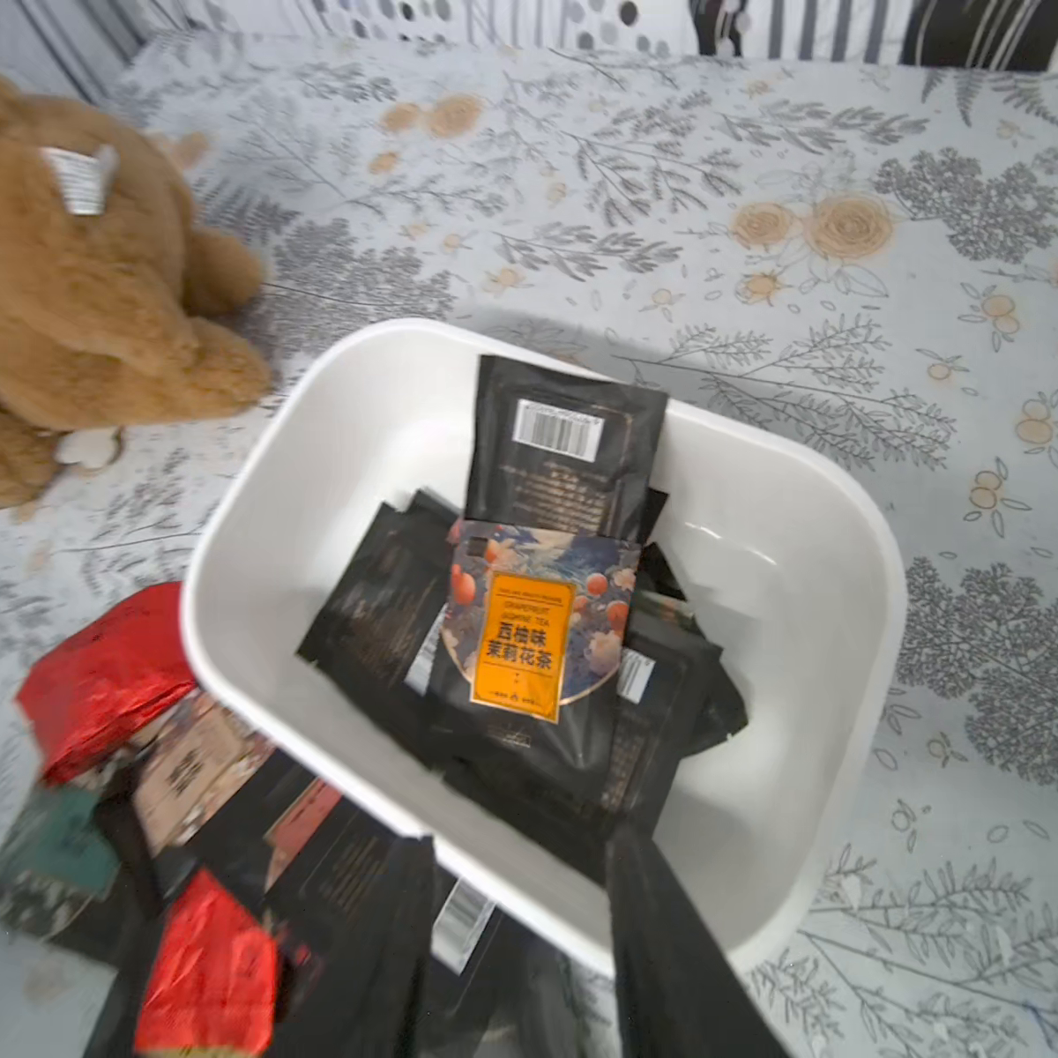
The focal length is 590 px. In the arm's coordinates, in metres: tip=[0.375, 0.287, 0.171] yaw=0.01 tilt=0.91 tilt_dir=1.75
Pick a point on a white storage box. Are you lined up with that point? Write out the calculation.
White storage box: at (773, 534)
Where the gripper would land, going straight down: (602, 843)
Error right in the picture ≈ 0.074 m
Error up in the picture ≈ 0.104 m
Picture right, in the arm's axes = (cos(yaw), sin(yaw)) = (cos(0.01), sin(0.01)) = (1.000, 0.010)
Picture up, in the arm's axes = (-sin(yaw), cos(yaw)) = (-0.010, 1.000)
Move = error right × picture right + error up × picture up = 0.074 × (1.000, 0.010) + 0.104 × (-0.010, 1.000) = (0.073, 0.105) m
Target = tip + move = (0.375, 0.287) + (0.073, 0.105) = (0.448, 0.392) m
Length of the move = √(0.073² + 0.105²) = 0.128 m
Lined up (within 0.02 m)? 0.128 ≥ 0.02, so no
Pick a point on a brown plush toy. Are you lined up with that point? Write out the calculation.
Brown plush toy: at (63, 299)
Where the gripper would land, going straight down: (602, 843)
Error right in the picture ≈ -0.221 m
Error up in the picture ≈ 0.202 m
Picture right, in the arm's axes = (cos(yaw), sin(yaw)) = (cos(0.01), sin(0.01)) = (1.000, 0.010)
Picture up, in the arm's axes = (-sin(yaw), cos(yaw)) = (-0.010, 1.000)
Move = error right × picture right + error up × picture up = -0.221 × (1.000, 0.010) + 0.202 × (-0.010, 1.000) = (-0.223, 0.200) m
Target = tip + move = (0.375, 0.287) + (-0.223, 0.200) = (0.152, 0.487) m
Length of the move = √((-0.223)² + 0.200²) = 0.300 m
Lined up (within 0.02 m)? 0.300 ≥ 0.02, so no
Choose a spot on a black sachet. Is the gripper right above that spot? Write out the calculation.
Black sachet: at (568, 435)
Where the gripper would land, going straight down: (602, 843)
Error right in the picture ≈ -0.003 m
Error up in the picture ≈ 0.134 m
Picture right, in the arm's axes = (cos(yaw), sin(yaw)) = (cos(0.01), sin(0.01)) = (1.000, 0.010)
Picture up, in the arm's axes = (-sin(yaw), cos(yaw)) = (-0.010, 1.000)
Move = error right × picture right + error up × picture up = -0.003 × (1.000, 0.010) + 0.134 × (-0.010, 1.000) = (-0.004, 0.134) m
Target = tip + move = (0.375, 0.287) + (-0.004, 0.134) = (0.371, 0.421) m
Length of the move = √((-0.004)² + 0.134²) = 0.134 m
Lined up (within 0.02 m)? 0.134 ≥ 0.02, so no
